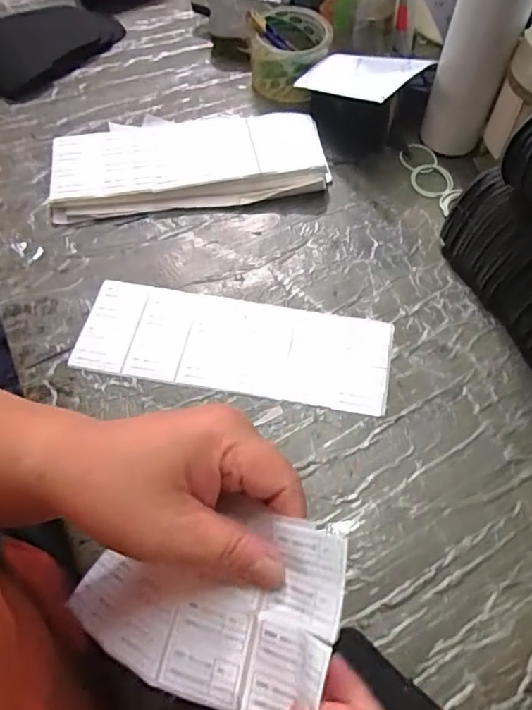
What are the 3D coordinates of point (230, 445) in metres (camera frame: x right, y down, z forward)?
(-0.014, 0.039, 0.264)

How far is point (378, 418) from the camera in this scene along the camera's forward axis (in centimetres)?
44.7

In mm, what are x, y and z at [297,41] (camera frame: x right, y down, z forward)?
(36, -369, 612)

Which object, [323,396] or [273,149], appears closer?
[323,396]

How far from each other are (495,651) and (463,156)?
0.453 meters

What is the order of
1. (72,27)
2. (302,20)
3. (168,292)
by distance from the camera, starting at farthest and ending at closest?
(72,27) > (302,20) > (168,292)

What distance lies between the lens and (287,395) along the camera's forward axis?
1.494ft

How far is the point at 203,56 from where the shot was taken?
0.640 metres

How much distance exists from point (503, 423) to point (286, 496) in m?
0.250

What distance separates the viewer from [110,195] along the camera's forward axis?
52.9cm

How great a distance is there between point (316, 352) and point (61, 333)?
0.682 feet

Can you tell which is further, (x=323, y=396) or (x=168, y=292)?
(x=168, y=292)

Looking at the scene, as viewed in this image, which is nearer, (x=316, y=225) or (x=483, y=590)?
(x=483, y=590)

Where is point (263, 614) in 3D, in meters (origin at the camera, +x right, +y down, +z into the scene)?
(0.001, 0.114, 0.274)

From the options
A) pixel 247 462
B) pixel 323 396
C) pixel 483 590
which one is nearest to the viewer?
pixel 247 462

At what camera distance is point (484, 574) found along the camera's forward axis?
39.5 cm

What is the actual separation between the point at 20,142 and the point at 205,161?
19.1 centimetres

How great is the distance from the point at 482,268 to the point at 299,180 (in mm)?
195

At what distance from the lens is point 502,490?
0.419m

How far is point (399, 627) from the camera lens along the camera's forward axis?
386mm

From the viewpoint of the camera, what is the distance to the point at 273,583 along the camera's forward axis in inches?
10.78

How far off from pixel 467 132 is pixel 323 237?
200 millimetres

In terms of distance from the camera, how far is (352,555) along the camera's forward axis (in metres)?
0.406
